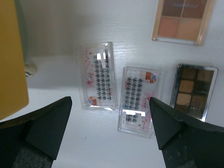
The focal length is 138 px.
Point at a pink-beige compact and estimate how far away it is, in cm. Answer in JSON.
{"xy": [184, 19], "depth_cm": 18.9}
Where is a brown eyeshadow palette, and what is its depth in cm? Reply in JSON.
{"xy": [192, 91], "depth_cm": 20.6}
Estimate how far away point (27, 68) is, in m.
0.27
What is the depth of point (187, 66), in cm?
20.1
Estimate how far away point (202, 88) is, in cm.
20.1
